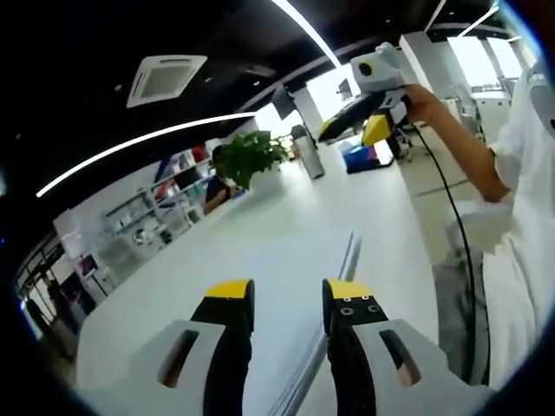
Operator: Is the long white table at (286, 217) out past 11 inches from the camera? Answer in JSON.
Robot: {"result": true}
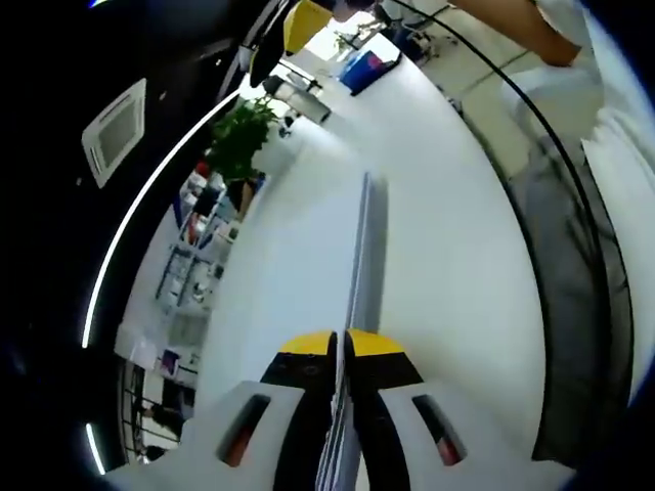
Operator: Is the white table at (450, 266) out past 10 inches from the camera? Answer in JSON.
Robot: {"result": false}
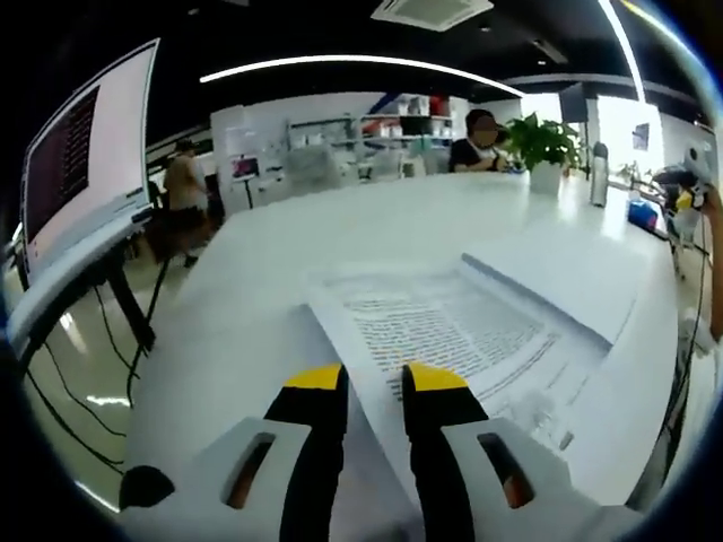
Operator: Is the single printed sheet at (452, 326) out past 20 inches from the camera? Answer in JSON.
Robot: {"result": false}
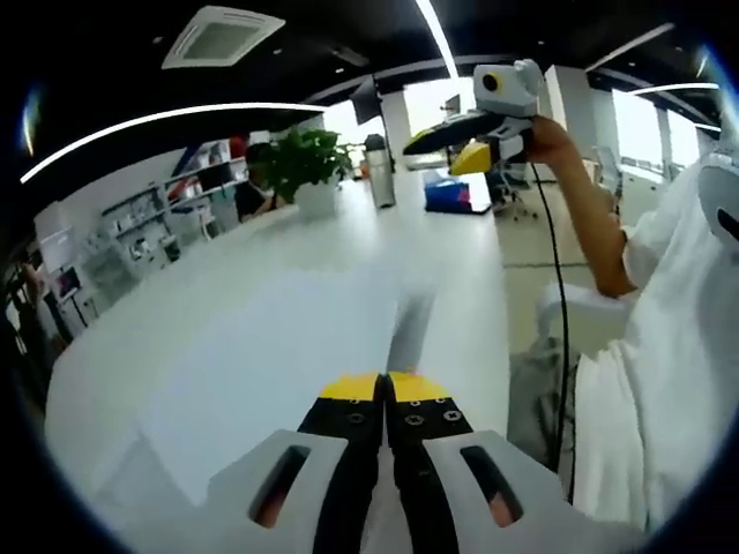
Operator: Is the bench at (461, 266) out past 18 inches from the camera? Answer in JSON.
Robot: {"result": false}
